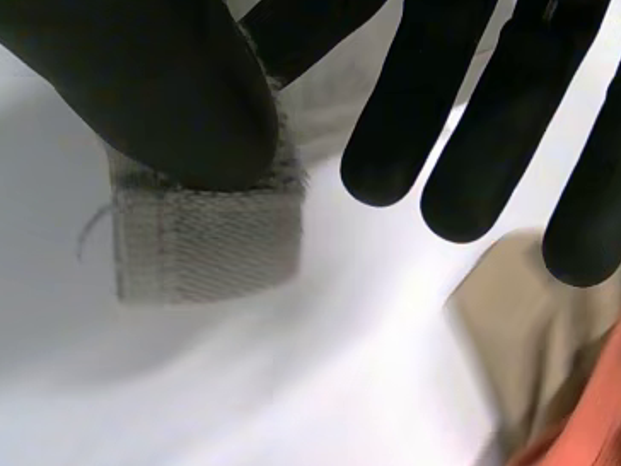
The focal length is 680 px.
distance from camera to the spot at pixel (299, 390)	238 mm.
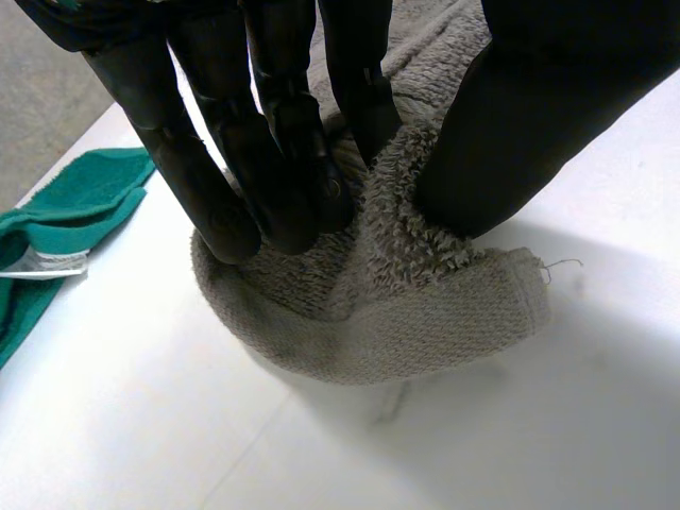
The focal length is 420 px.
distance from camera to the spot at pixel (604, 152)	137 mm.
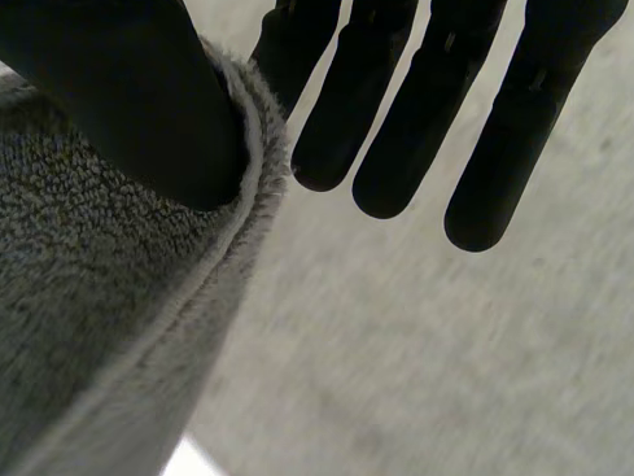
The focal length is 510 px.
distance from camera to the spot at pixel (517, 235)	585 mm.
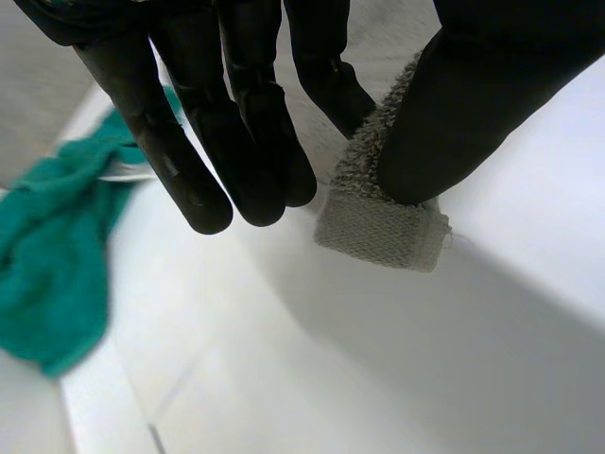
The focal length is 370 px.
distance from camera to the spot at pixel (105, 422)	306 mm.
